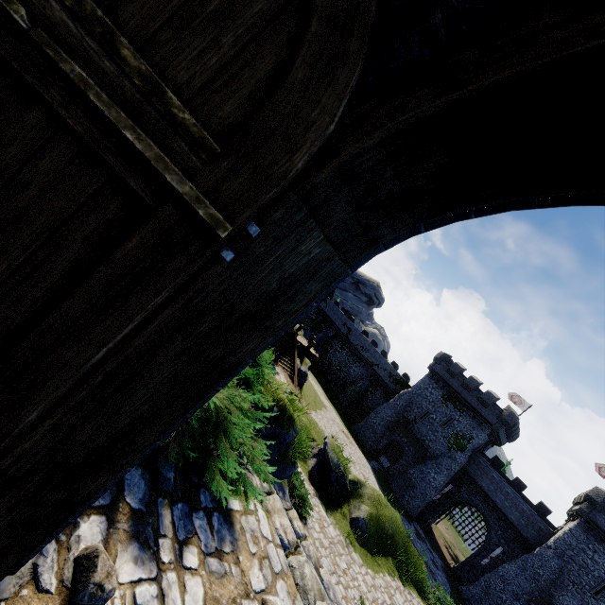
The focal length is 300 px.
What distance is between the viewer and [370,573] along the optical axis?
12.5 m

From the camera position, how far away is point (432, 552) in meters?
32.3

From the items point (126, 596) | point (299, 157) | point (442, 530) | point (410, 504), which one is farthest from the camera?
point (442, 530)

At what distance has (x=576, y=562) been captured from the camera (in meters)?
27.9

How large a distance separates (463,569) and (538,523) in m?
9.61

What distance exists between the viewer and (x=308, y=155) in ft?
2.16

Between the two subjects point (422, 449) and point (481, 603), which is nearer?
point (481, 603)

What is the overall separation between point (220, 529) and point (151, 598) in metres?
1.02

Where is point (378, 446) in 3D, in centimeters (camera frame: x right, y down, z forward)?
(1041, 1972, 4138)

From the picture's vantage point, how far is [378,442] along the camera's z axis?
137ft

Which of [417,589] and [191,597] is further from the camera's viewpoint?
[417,589]

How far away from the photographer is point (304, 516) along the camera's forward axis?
39.1ft

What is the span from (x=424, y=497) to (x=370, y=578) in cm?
2920

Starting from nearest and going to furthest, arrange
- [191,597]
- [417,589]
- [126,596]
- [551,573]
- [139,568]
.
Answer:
[126,596] < [139,568] < [191,597] < [417,589] < [551,573]

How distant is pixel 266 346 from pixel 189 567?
7.07 feet

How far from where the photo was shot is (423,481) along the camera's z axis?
36.3 meters

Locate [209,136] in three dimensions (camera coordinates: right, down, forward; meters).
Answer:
(-0.20, -0.36, 0.65)

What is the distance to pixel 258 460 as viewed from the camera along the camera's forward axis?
329 centimetres

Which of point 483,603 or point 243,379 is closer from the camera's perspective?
point 243,379

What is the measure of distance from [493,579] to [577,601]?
6.27m

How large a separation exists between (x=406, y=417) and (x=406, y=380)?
10298 mm

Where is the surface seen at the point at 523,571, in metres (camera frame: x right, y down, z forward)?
(21.06, 25.66, 28.86)

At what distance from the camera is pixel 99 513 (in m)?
1.88
